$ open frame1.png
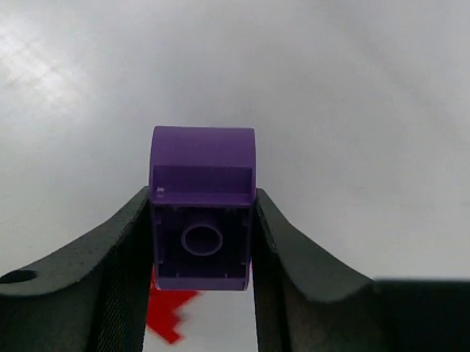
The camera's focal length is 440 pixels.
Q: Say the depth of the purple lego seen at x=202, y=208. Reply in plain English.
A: From where the picture was taken, the purple lego seen at x=202, y=208 is about 12.9 cm away.
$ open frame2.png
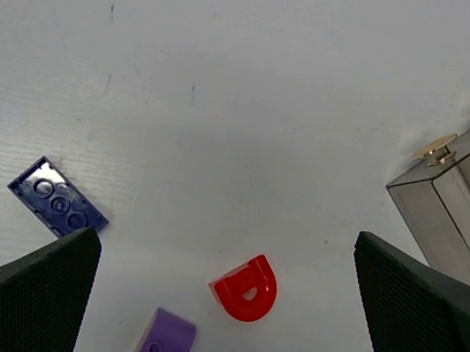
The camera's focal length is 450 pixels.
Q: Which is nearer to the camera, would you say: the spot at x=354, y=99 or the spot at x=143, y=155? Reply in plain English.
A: Between the spot at x=354, y=99 and the spot at x=143, y=155, the one closer to the camera is the spot at x=143, y=155.
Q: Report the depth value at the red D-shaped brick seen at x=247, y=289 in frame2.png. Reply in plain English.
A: The distance from the camera to the red D-shaped brick seen at x=247, y=289 in frame2.png is 32.8 cm.
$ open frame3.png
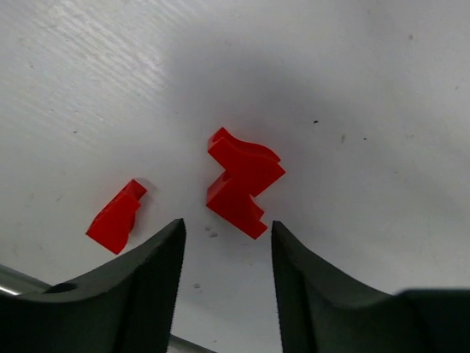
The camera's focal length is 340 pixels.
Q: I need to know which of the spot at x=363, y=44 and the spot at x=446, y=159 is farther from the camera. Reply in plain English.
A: Looking at the spot at x=363, y=44 and the spot at x=446, y=159, the one further back is the spot at x=446, y=159.
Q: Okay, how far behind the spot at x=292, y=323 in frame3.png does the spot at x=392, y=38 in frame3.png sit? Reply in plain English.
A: The depth gap between the spot at x=292, y=323 in frame3.png and the farther spot at x=392, y=38 in frame3.png is 5.7 cm.
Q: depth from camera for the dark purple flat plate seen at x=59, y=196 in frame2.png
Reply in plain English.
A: Looking through the camera, the dark purple flat plate seen at x=59, y=196 in frame2.png is about 30.7 cm away.
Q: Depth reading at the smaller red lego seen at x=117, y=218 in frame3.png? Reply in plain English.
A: Measured from the camera, the smaller red lego seen at x=117, y=218 in frame3.png is 15.8 cm away.
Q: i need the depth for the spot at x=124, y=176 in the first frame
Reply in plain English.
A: Along the camera's viewing axis, the spot at x=124, y=176 in the first frame is 22.4 cm out.
